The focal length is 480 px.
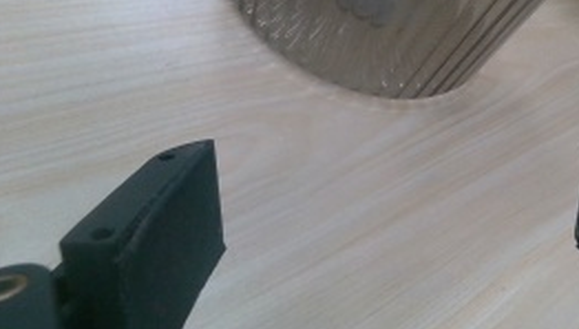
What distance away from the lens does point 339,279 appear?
0.632 feet

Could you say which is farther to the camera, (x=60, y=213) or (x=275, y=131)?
(x=275, y=131)

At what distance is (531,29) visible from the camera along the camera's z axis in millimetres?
329

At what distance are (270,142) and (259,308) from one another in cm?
7.3

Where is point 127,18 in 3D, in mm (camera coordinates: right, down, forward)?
(-75, -69, 232)

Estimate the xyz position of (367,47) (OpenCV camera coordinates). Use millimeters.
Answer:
(36, -54, 216)

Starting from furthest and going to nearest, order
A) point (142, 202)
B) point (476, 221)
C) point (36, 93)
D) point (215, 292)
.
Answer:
point (476, 221) > point (36, 93) > point (215, 292) > point (142, 202)

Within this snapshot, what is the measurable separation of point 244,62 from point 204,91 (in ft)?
0.091

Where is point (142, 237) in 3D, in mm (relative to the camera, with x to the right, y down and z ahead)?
(-20, 10, 71)

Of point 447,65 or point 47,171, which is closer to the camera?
point 47,171

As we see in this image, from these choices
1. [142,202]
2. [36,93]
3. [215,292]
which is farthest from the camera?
[36,93]

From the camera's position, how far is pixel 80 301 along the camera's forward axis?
0.228ft

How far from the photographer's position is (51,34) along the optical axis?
0.712 ft

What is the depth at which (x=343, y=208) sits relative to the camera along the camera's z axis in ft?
0.687

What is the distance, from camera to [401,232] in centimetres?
21.0

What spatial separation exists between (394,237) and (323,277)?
1.52 inches

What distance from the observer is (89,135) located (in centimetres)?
19.7

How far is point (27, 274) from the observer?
0.069 meters

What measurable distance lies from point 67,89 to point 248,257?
3.96 inches

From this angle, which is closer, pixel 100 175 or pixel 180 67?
pixel 100 175

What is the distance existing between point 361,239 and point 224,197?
6.0cm

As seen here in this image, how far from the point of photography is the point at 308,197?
0.683 ft

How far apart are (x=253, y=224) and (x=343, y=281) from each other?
43mm
